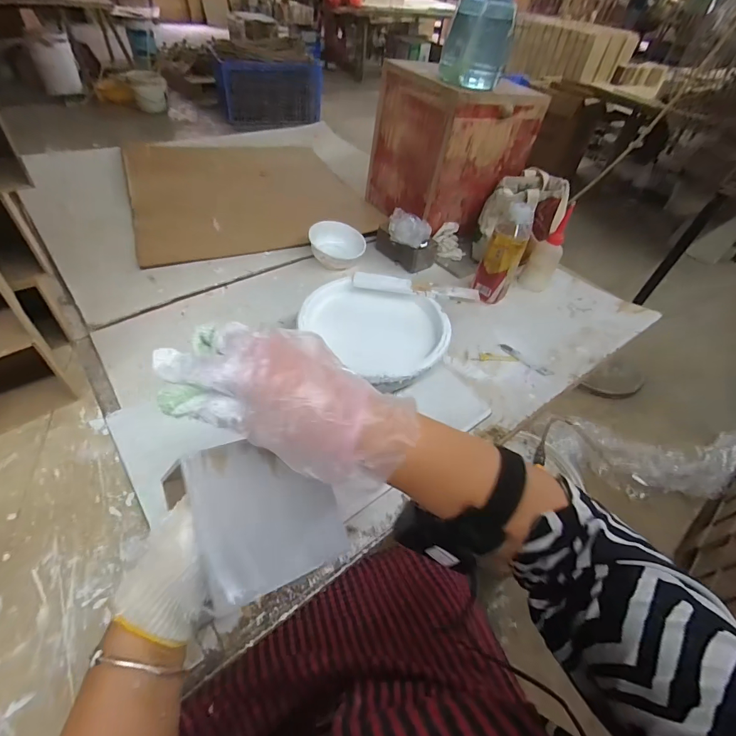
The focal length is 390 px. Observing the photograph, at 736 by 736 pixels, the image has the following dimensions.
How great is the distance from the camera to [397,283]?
62.8 centimetres

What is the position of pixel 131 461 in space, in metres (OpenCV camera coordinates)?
(-0.288, 0.113, 0.473)

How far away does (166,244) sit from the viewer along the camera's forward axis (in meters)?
0.78

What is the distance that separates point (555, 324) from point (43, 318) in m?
0.84

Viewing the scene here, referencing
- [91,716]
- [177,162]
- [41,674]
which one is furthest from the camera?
[177,162]

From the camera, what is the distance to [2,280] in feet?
1.55

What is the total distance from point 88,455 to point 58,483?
41mm

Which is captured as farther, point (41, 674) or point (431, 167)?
point (431, 167)

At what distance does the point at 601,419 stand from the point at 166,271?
1611 mm

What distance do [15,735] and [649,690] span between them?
0.46m

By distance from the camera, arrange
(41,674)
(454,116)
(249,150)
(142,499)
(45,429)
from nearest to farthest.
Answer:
(41,674) < (142,499) < (45,429) < (454,116) < (249,150)

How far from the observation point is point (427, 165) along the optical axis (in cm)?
78.5

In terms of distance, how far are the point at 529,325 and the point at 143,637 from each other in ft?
2.29

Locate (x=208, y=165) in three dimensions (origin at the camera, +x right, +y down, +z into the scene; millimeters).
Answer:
(-439, -556, 1068)

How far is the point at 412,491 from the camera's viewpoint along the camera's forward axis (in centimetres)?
29.2

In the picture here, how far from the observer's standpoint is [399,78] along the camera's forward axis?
0.77 meters

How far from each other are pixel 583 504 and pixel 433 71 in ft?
2.69

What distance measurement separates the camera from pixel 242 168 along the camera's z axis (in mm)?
1086

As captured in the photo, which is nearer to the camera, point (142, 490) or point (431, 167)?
point (142, 490)

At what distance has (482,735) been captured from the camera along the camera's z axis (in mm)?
244

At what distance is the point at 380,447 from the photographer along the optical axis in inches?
9.60

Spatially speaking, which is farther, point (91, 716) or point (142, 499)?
point (142, 499)

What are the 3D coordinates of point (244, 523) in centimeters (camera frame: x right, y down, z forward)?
(-9.1, 11.4, 28.6)
